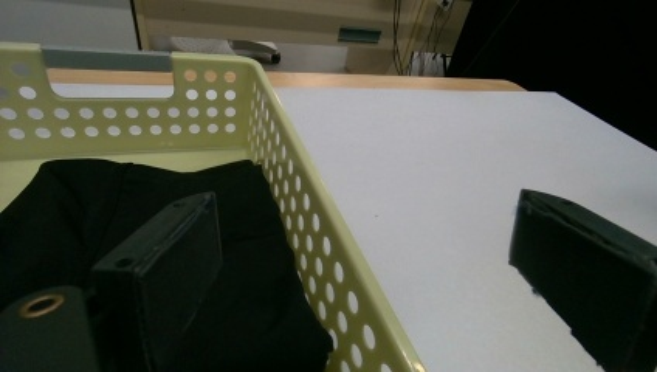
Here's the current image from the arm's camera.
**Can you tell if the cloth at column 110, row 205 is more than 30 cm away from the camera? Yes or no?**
No

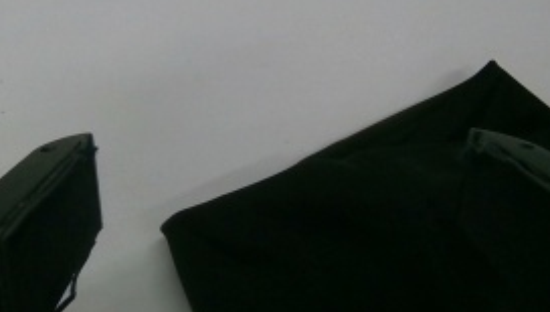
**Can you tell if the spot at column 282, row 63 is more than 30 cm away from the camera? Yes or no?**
No

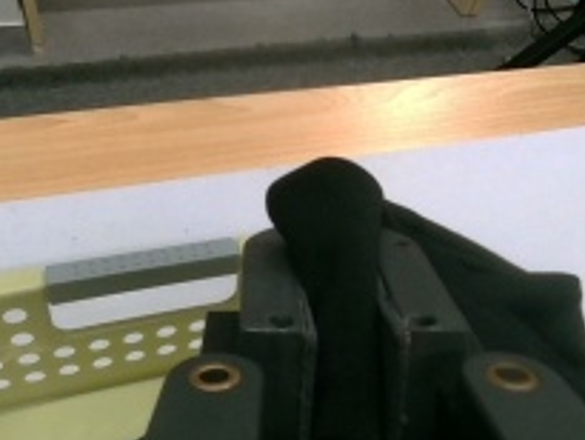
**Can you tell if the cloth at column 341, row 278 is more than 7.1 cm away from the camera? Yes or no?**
Yes

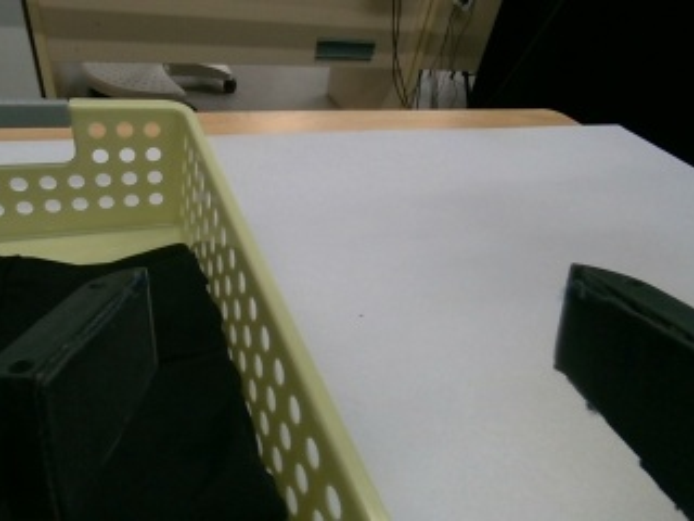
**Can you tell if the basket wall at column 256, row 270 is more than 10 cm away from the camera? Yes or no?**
Yes

